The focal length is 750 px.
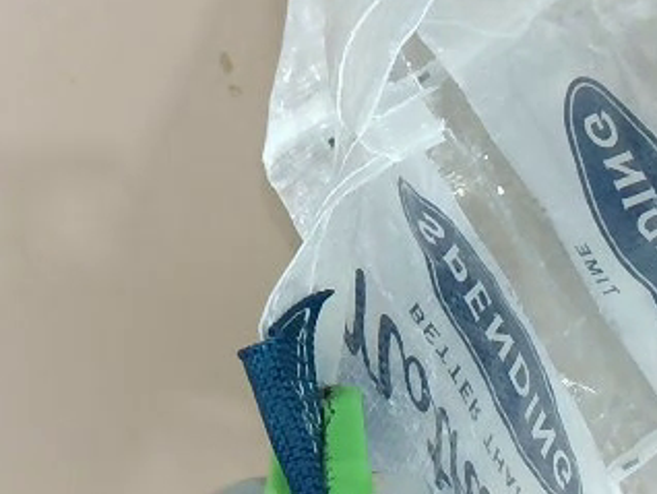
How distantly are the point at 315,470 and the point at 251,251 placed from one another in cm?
23.4

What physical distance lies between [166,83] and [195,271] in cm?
8.9

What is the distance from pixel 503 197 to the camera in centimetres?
33.0

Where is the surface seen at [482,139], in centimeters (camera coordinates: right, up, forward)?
(6.9, 4.8, 33.1)

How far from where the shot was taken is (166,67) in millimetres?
341

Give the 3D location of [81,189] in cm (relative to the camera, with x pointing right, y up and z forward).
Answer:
(-11.6, 2.7, 33.9)

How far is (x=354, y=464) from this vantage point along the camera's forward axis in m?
0.128

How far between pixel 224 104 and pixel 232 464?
0.173 meters

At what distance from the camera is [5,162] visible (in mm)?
334

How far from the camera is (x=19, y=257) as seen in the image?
337mm

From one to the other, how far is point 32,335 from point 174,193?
0.098 m

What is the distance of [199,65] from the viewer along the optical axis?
343mm

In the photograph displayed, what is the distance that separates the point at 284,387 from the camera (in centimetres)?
13.4

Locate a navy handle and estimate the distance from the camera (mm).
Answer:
(296, 426), 129 mm

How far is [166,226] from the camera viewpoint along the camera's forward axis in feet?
1.132
